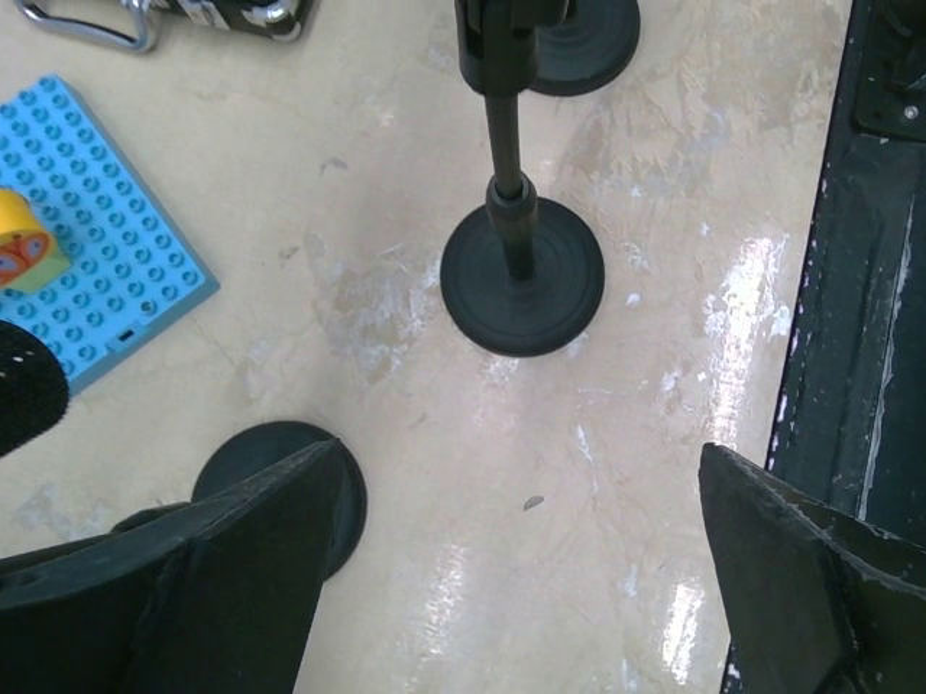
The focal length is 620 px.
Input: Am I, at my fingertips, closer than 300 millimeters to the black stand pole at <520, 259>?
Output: yes
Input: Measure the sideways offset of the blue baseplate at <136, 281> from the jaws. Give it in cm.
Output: left: 26.5 centimeters
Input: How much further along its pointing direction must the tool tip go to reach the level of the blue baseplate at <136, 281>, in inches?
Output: approx. 8.8 inches
